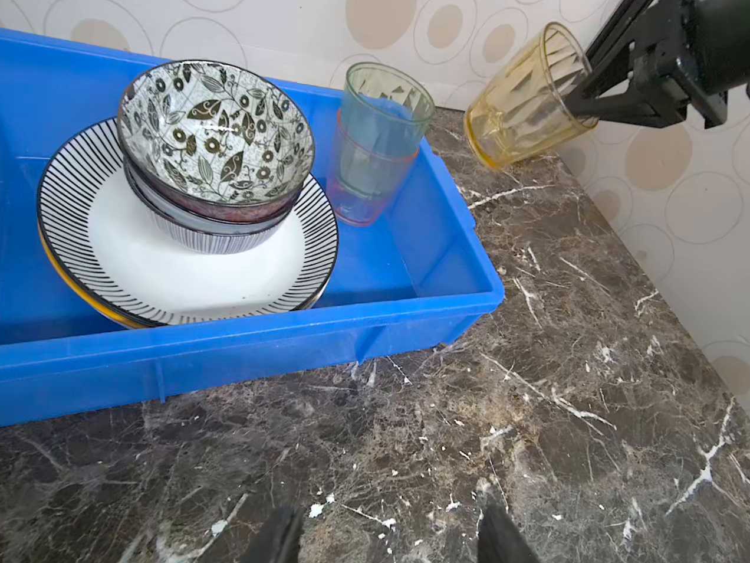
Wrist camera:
Q1. which direction should the robot hand go, and how much, to face the pink tumbler at <364, 196> straight on
(Unit: mm)
A1. 18 millimeters to the left, then 2 millimeters up.

Q2. Is the striped plate at <192, 271> right of the gripper or left of it?
A) right
B) left
A2. B

Q3. Which way is the green tumbler at <380, 117> from the fingertips, left or right, and how far? (Unit: mm)
A3. 1 millimeter to the left.

Q4. Tell me how to nudge the arm so it's aiming right at the yellow tumbler at <525, 112>.
A) 121 millimeters to the left, then 75 millimeters up
B) 121 millimeters to the right, then 75 millimeters down
C) 121 millimeters to the right, then 75 millimeters up
D) 121 millimeters to the left, then 75 millimeters down
A4. C

Q5. How far must the jaws travel forward to reach the level of the striped plate at <192, 271>?
A) 222 millimeters
B) 484 millimeters
A5. A

Q6. In the left-right direction, how far is the leaf-patterned bowl at <216, 128> from the fingers?
A) 125 millimeters to the left
B) 125 millimeters to the right
A6. A

Q7. Align with the blue bin at <132, 375>: left or right?
A) right
B) left
A7. B

